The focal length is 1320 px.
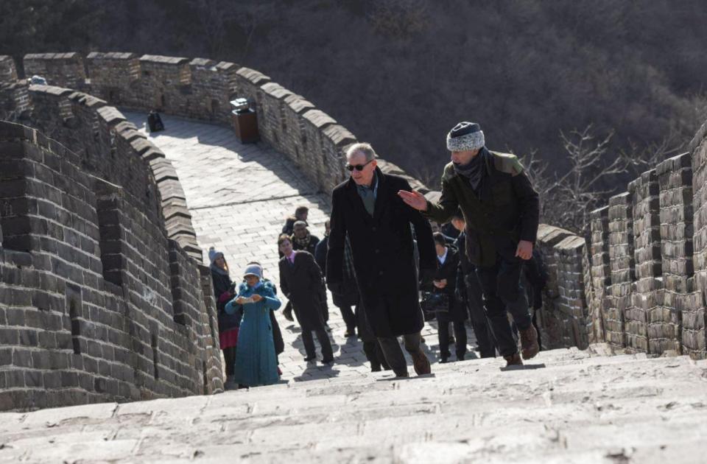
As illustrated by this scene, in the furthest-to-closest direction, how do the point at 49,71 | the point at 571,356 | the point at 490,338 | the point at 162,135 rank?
1. the point at 49,71
2. the point at 162,135
3. the point at 490,338
4. the point at 571,356

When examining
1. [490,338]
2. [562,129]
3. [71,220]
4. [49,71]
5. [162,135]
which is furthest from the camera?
[562,129]

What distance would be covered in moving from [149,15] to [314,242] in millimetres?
41326

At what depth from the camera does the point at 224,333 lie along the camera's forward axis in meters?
11.5

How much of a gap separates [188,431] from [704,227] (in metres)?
2.53

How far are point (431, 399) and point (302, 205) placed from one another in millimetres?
12560

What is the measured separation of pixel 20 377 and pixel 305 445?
7.21ft

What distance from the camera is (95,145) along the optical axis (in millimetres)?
21297

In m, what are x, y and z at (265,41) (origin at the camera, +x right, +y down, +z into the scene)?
(-3.49, -7.56, 52.34)

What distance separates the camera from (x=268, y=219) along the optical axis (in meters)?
16.8

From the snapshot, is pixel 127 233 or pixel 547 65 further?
pixel 547 65

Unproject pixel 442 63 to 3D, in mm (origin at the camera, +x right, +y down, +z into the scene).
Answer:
(3493, -6624, 51906)

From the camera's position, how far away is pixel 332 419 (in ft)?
15.3

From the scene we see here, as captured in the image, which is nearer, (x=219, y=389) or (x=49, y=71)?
(x=219, y=389)

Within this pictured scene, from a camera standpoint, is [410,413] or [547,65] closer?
[410,413]

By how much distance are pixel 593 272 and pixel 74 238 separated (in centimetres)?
410

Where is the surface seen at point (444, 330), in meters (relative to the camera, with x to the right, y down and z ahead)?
(0.77, 0.83, 11.11)

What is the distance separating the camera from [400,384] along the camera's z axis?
5.75 metres

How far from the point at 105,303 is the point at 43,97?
1687cm

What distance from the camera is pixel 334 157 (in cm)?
1689

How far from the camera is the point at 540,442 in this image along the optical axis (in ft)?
12.1

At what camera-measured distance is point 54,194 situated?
656 centimetres

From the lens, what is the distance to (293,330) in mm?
12914
